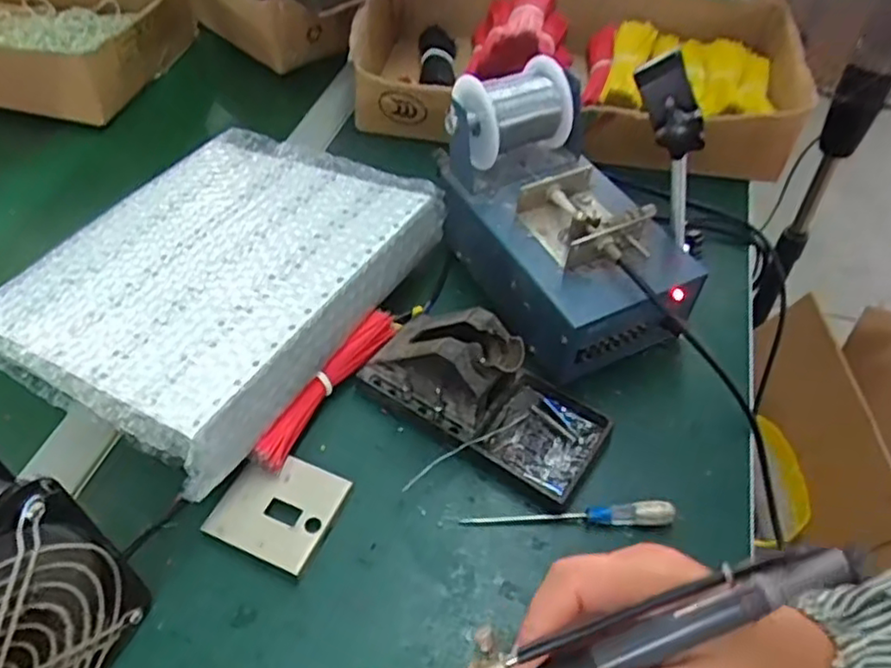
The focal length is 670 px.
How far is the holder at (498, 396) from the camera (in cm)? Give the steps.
Opposite edges: (397, 331), (596, 457)
Real span across the view ≈ 15.2 cm
Apparent span = √((596 − 397)² + (457 − 331)²) = 236 px
Depth = focal length × real span ÷ apparent span = 670 × 15.2 ÷ 236 = 43.2 cm
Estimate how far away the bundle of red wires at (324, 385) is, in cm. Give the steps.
Opposite edges: (388, 313), (261, 465)
Real span across the view ≈ 13.1 cm
Apparent span = √((388 − 261)² + (465 − 313)²) = 198 px
Depth = focal length × real span ÷ apparent span = 670 × 13.1 ÷ 198 = 44.3 cm
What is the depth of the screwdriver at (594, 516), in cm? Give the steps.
Opposite edges: (459, 520), (675, 518)
Real span across the view ≈ 12.9 cm
Apparent span = √((675 − 459)² + (520 − 518)²) = 216 px
Depth = focal length × real span ÷ apparent span = 670 × 12.9 ÷ 216 = 40.0 cm
